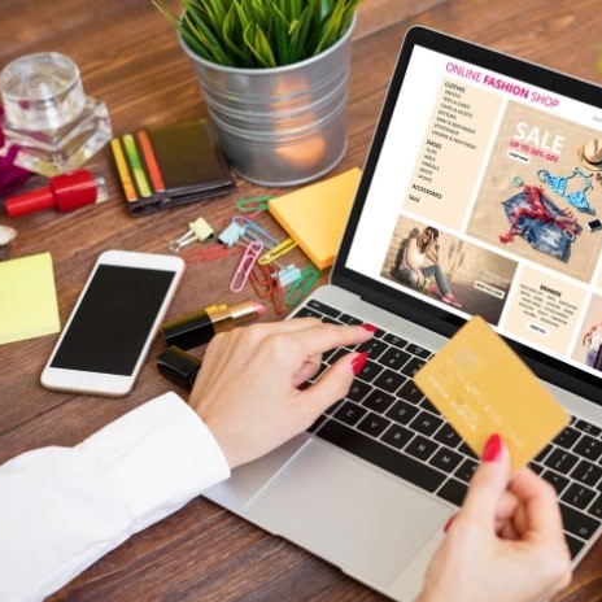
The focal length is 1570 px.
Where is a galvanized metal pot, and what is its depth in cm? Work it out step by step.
Location: (280, 114)
Endpoints: (210, 116), (347, 113)
Span in the image = sqrt((347 - 210)^2 + (116 - 113)^2) = 137 px
Physical span ≈ 10.4 cm
Depth = focal length * physical span / span in the image = 1570 * 10.4 / 137 = 119.2 cm
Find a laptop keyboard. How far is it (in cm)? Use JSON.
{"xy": [444, 453], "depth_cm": 103.1}
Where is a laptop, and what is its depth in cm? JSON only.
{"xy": [522, 261], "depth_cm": 106.4}
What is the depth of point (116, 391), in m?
1.093
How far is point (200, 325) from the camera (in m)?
1.123
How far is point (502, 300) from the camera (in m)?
1.072
